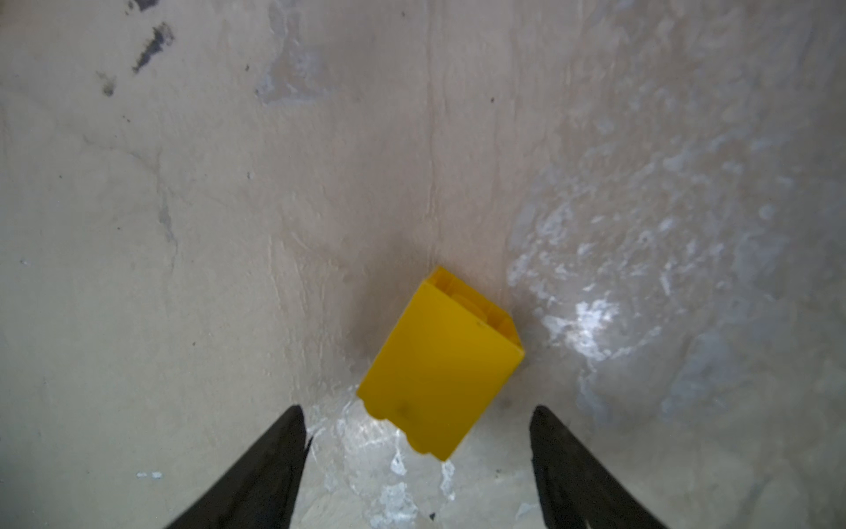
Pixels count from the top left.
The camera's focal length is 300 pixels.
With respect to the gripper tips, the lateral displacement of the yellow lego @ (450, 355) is 10 millimetres right.
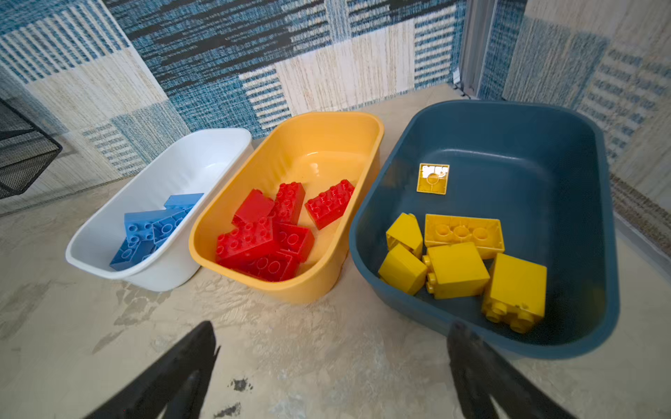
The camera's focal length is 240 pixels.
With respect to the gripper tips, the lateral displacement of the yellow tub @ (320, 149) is 14 millimetres left.
